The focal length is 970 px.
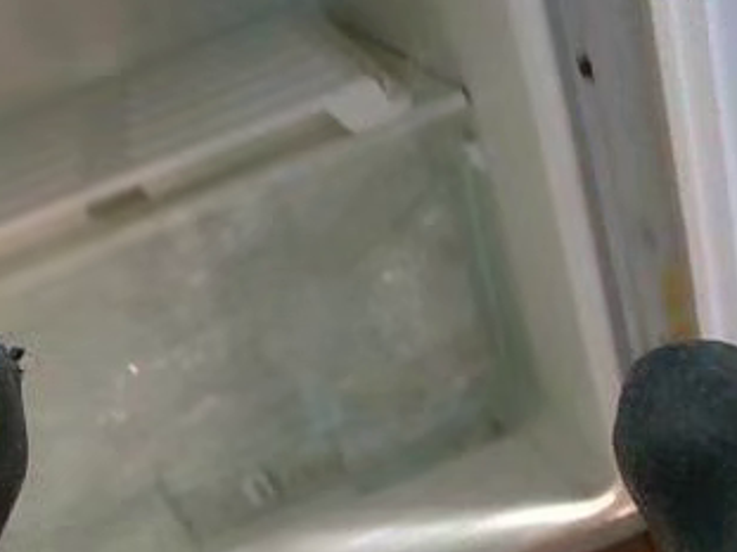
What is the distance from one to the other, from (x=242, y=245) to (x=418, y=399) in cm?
15.8

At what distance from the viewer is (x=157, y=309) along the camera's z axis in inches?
20.58

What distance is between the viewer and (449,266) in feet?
1.852

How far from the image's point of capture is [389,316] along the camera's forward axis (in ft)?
1.867

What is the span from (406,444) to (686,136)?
0.333 meters

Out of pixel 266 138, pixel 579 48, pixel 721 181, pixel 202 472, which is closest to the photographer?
pixel 721 181

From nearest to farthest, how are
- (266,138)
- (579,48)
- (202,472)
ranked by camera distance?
(579,48), (266,138), (202,472)

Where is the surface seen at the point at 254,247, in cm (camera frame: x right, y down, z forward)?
(-6.3, -1.5, 52.4)

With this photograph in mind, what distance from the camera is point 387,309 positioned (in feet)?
1.856

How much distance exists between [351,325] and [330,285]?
3.1cm

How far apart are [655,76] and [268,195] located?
230 mm

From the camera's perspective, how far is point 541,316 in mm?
561

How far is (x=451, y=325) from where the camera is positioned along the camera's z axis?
1.919 feet

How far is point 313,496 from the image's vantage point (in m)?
0.612

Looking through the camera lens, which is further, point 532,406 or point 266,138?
point 532,406

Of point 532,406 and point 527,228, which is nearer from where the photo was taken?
point 527,228

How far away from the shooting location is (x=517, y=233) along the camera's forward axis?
21.51 inches

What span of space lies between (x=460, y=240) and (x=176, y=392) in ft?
0.607

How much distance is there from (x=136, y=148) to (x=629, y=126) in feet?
0.878

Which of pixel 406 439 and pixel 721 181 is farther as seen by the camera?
pixel 406 439

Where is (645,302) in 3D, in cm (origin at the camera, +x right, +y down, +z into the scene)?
(12.5, 1.3, 45.2)

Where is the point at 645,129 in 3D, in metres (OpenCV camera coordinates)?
(0.102, -0.054, 0.372)

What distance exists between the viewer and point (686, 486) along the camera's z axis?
92 millimetres
